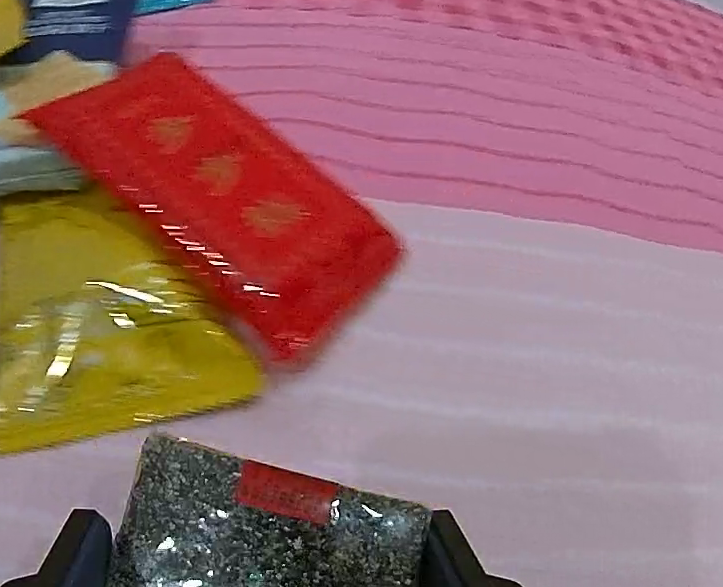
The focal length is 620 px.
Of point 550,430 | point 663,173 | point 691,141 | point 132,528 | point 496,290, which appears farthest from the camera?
point 691,141

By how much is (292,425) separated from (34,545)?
2.85 inches

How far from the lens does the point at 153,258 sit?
6.13 inches

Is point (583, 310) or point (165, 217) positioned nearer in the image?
point (165, 217)

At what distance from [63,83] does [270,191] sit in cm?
8.3

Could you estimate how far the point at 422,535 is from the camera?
0.10 metres

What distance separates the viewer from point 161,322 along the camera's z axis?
150 mm

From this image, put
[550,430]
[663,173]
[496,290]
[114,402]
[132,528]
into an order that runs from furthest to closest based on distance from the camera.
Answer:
[663,173] → [496,290] → [550,430] → [114,402] → [132,528]

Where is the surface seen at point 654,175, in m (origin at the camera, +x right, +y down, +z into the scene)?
(0.129, -0.053, 0.246)

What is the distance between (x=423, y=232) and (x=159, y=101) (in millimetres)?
93

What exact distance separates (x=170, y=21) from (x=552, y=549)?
0.27 m

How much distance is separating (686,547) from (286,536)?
121 millimetres

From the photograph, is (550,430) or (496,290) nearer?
(550,430)

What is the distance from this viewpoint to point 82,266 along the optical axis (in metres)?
0.15

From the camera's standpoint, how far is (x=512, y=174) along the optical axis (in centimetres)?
22.7

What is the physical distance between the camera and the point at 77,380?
0.14 meters

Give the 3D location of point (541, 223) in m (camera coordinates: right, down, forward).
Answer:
(0.065, -0.026, 0.213)

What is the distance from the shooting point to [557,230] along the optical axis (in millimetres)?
213

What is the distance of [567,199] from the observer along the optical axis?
0.735ft

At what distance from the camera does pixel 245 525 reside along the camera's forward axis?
0.10m

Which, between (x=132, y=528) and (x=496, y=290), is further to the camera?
(x=496, y=290)

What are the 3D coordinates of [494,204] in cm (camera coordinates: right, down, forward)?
(4.8, -3.2, 21.5)

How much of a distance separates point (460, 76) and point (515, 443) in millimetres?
173
